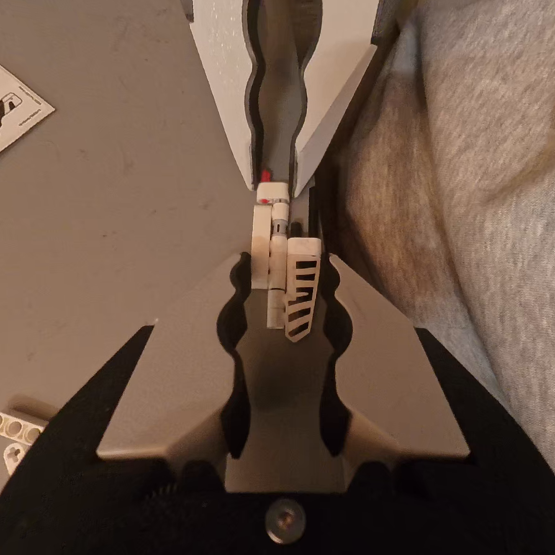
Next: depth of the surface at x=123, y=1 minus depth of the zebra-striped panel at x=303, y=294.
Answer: 2.0 inches, approximately.
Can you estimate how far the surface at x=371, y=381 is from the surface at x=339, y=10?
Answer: About 4.8 inches apart.
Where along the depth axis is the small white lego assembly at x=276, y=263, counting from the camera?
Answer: Close to 5.9 inches.
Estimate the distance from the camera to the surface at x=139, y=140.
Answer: Close to 6.9 inches.
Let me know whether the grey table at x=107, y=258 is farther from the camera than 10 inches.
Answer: no
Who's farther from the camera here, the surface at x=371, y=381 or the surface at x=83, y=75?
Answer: The surface at x=83, y=75 lies farther out.
